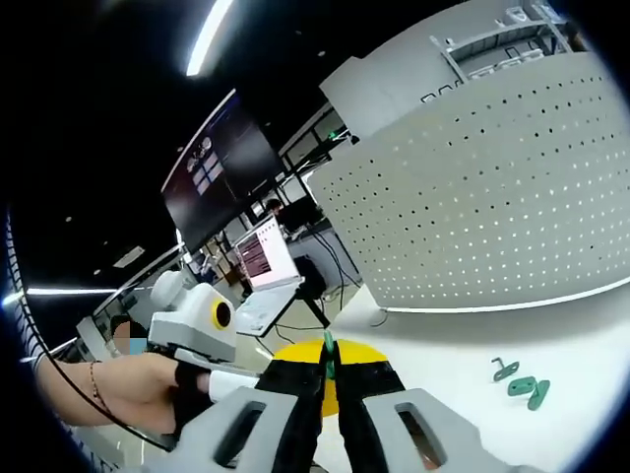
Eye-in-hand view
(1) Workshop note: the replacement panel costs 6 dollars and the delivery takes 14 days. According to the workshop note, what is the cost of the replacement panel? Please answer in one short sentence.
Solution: The replacement panel costs 6 dollars.
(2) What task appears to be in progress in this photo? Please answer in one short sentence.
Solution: Small green hooks appear to be being picked up, probably to be placed on the perforated board.
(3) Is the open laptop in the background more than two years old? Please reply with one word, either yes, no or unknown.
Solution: Unknown
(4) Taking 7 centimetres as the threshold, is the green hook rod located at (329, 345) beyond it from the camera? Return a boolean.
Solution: true
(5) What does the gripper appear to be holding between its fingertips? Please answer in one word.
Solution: Hook
